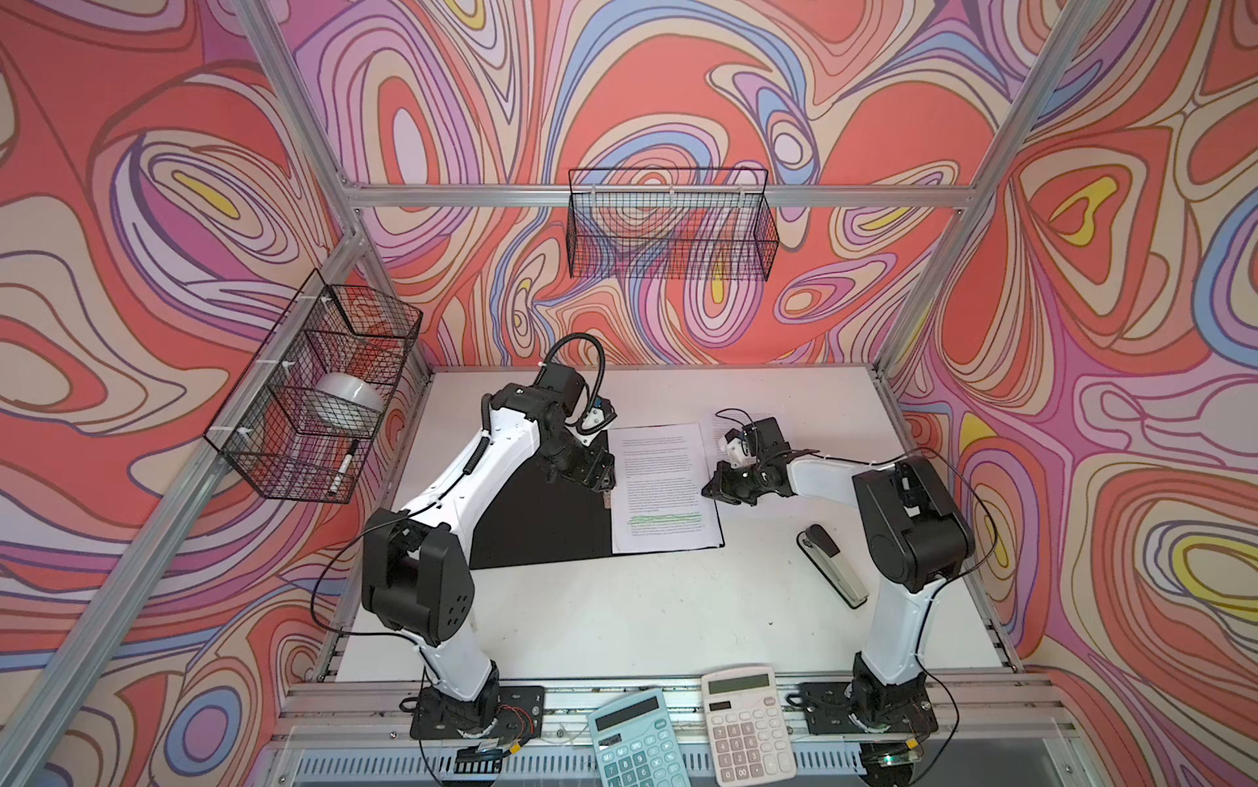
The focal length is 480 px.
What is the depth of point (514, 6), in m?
0.735
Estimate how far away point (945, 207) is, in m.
0.946
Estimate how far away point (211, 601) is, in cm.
63.8
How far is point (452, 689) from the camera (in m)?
0.606
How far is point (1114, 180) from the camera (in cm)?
67.5
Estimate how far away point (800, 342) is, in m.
1.236
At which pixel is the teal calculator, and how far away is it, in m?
(636, 742), 0.700 m
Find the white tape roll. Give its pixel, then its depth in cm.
(371, 395), 75.5 cm
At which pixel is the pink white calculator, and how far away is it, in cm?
(750, 740), 70.9 cm
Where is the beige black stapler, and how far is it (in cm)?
(814, 538), 89.7 cm
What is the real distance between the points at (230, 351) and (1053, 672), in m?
1.342
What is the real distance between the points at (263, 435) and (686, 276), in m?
0.841
